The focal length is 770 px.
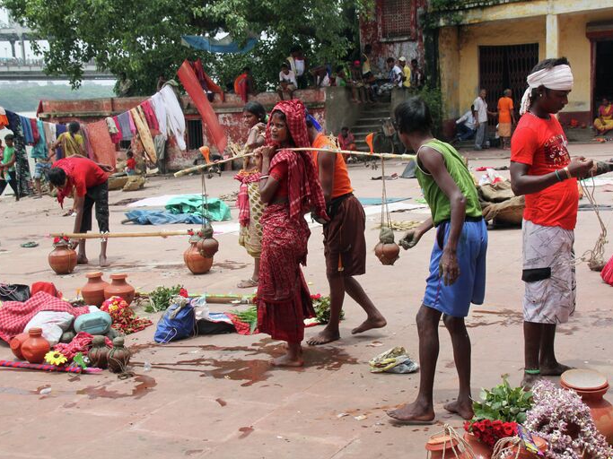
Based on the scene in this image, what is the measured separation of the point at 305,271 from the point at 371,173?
10.4 meters

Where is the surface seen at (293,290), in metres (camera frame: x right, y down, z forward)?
(-0.09, 0.42, 5.20)

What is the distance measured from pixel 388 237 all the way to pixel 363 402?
61.7 inches

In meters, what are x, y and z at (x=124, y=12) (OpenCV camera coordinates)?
(-4.89, -5.84, 20.63)

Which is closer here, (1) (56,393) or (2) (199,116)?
(1) (56,393)

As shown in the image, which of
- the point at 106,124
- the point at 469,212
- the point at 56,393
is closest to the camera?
the point at 469,212

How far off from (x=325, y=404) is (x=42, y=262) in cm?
684

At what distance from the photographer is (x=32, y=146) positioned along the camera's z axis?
17432mm

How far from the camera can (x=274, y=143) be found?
5333 millimetres

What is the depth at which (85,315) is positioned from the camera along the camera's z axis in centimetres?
597

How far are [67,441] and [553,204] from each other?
3.00 m

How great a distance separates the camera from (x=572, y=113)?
2236 centimetres

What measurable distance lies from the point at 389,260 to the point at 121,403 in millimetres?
2186

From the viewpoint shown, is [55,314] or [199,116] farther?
[199,116]

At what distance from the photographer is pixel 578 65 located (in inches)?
881

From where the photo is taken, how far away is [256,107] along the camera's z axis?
7.61m

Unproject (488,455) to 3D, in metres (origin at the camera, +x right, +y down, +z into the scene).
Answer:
(0.73, 0.91, 3.09)

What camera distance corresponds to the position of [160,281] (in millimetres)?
8538

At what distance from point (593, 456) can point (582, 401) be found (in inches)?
11.9

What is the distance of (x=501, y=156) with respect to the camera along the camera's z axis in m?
19.9

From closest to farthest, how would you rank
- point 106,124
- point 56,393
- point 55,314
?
point 56,393 → point 55,314 → point 106,124

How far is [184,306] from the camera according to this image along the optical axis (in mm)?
6195

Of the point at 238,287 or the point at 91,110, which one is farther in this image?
the point at 91,110
